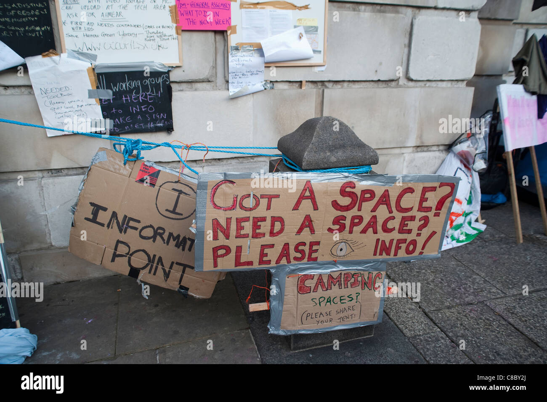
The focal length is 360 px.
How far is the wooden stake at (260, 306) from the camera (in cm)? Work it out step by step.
Edge pixels: (248, 308), (269, 305)
Physical size: about 14.4 cm
Size in the image = sqrt((269 - 248)^2 + (308 - 305)^2) = 21 px
Distance from the camera = focal length * physical size / size in the image = 360 * 14.4 / 21 = 246.9 cm
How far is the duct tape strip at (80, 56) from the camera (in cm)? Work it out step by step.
Edge pixels: (66, 53), (96, 59)
Physical size: about 24.8 cm
Size in the image = sqrt((96 - 66)^2 + (59 - 53)^2) = 31 px
Distance from the camera = focal length * physical size / size in the image = 360 * 24.8 / 31 = 288.0 cm
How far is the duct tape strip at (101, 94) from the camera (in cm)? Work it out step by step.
Edge pixels: (87, 94), (112, 94)
Physical size: about 20.6 cm
Size in the image = 112 - 87 = 25 px
Distance from the camera = focal length * physical size / size in the image = 360 * 20.6 / 25 = 296.6 cm
